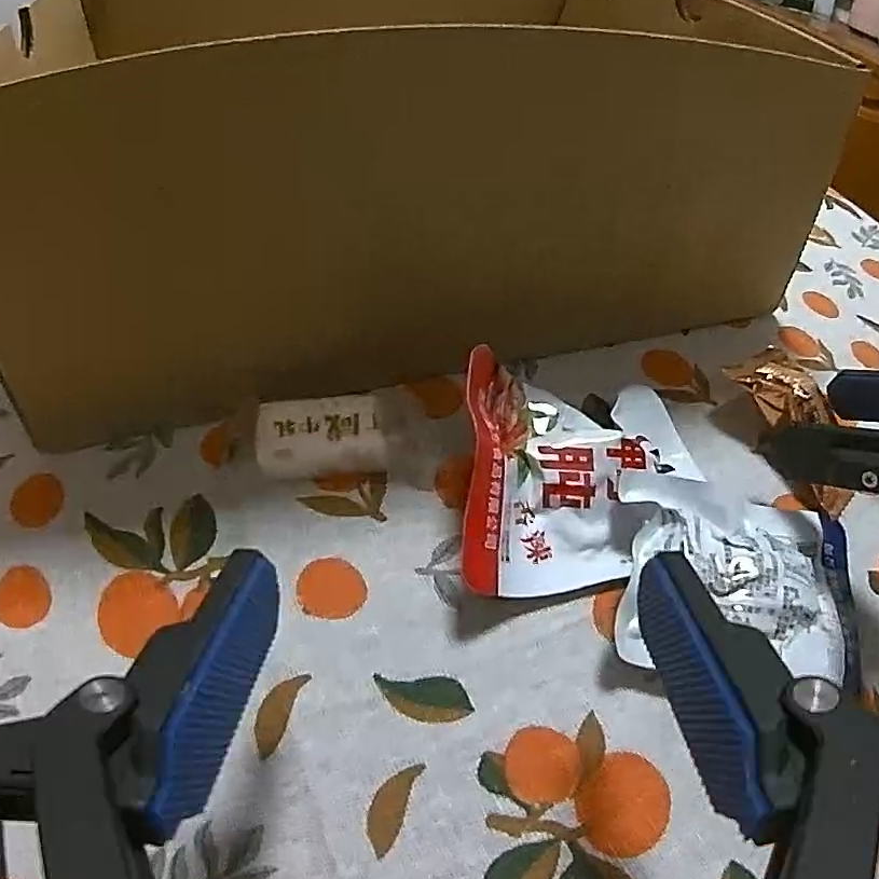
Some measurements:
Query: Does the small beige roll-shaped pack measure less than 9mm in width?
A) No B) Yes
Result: A) No
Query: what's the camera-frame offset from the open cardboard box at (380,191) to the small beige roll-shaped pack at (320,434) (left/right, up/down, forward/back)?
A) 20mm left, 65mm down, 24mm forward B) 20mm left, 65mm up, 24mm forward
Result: A) 20mm left, 65mm down, 24mm forward
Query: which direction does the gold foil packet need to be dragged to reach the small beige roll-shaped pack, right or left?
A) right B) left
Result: B) left
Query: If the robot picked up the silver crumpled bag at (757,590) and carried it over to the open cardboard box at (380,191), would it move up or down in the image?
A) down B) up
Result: B) up
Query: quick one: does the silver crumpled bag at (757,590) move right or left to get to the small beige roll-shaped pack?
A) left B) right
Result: A) left
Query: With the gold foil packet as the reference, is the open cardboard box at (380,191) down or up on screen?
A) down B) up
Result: B) up
